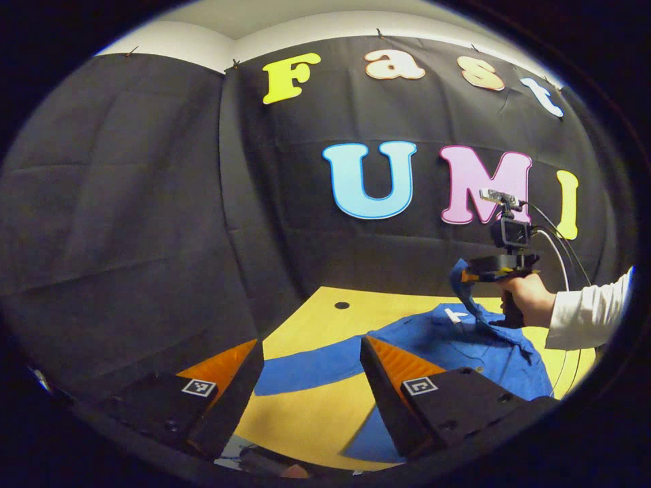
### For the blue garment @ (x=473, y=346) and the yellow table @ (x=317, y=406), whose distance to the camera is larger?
blue garment

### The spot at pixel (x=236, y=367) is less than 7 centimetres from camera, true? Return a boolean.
False

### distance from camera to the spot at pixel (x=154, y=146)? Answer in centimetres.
52.1

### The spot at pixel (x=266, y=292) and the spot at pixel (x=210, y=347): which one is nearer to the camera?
spot at pixel (x=210, y=347)

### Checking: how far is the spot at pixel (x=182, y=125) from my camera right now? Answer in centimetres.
59.6

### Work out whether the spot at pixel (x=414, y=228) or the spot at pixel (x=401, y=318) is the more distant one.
spot at pixel (x=414, y=228)

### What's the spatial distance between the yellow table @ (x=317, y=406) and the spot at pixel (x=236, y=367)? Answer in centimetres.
35.8

